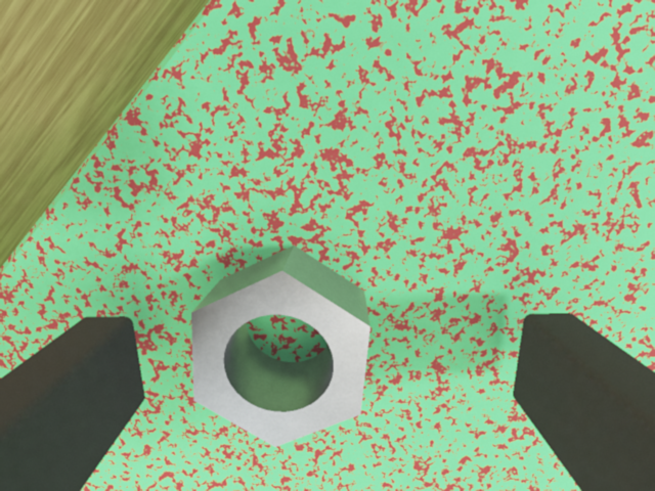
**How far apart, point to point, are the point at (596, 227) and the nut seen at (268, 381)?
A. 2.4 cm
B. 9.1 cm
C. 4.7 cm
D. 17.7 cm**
B. 9.1 cm

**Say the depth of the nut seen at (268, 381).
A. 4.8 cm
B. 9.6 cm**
B. 9.6 cm

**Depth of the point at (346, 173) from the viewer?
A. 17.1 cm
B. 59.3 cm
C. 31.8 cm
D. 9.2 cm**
D. 9.2 cm

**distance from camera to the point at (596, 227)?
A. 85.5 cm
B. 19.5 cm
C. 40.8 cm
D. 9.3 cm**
D. 9.3 cm

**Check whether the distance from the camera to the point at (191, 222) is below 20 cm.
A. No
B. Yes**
B. Yes

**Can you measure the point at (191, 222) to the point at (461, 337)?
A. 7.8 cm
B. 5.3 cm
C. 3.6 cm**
A. 7.8 cm

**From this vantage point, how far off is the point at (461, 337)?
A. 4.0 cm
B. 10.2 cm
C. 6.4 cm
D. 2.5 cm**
B. 10.2 cm

